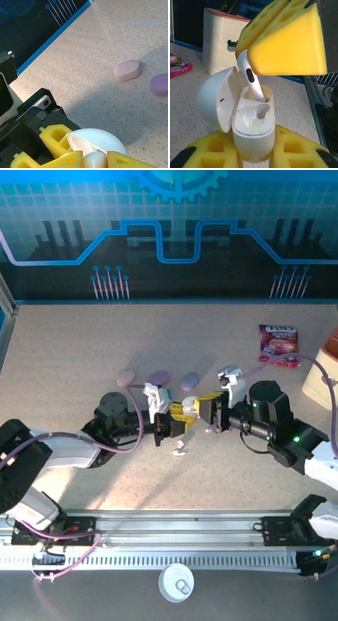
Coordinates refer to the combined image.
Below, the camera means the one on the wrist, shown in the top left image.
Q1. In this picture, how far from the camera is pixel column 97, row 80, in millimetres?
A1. roughly 461 mm

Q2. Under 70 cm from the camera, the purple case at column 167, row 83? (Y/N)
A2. Y

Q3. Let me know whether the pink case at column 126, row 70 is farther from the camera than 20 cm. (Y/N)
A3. Y

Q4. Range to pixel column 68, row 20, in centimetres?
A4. roughly 80.6 cm

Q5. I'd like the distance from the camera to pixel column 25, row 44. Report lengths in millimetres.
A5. roughly 734 mm

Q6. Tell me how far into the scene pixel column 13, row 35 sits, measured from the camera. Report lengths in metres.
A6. roughly 0.696 m

